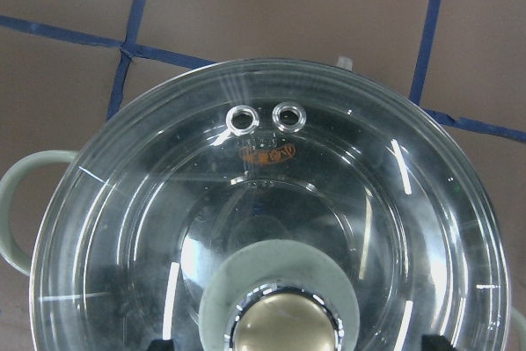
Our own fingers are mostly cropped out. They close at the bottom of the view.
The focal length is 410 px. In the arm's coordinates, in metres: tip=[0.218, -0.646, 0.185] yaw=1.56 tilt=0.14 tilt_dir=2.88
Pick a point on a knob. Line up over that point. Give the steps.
Knob: at (286, 341)
Where the gripper would land: (295, 348)
Error right in the image ≈ -0.005 m
Error up in the image ≈ 0.008 m
Image right, in the arm's axes = (cos(yaw), sin(yaw)) = (cos(1.56), sin(1.56)) = (0.011, 1.000)
Image up, in the arm's axes = (-sin(yaw), cos(yaw)) = (-1.000, 0.011)
Move = error right × image right + error up × image up = -0.005 × (0.011, 1.000) + 0.008 × (-1.000, 0.011) = (-0.008, -0.005) m
Target = tip + move = (0.218, -0.646) + (-0.008, -0.005) = (0.210, -0.651) m
Length of the move = √((-0.008)² + (-0.005)²) = 0.009 m
Lined up to begin with (within 0.02 m)? 0.009 < 0.02, so yes
